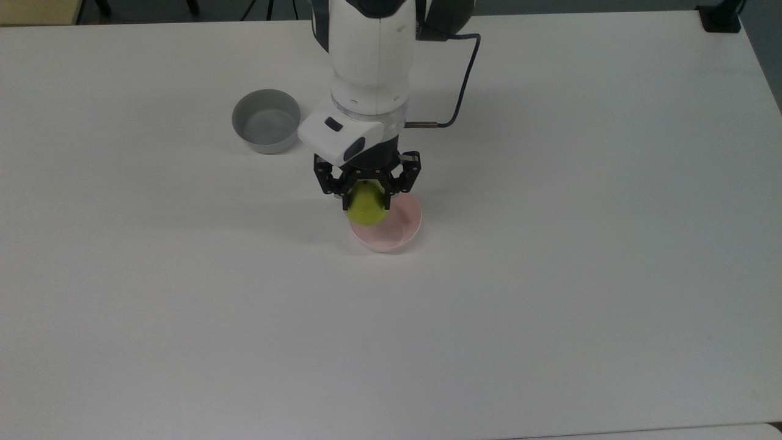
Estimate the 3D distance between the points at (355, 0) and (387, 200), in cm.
33.2
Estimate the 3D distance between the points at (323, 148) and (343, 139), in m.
0.023
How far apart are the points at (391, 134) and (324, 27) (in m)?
0.134
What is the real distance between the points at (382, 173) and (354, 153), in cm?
11.4
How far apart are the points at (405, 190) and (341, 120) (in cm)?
18.8
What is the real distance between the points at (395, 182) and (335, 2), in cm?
30.0
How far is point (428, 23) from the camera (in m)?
0.590
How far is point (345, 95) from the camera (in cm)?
56.8
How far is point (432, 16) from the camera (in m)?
0.583
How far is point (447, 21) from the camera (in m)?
0.590
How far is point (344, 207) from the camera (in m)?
0.774
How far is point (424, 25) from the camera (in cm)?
59.3
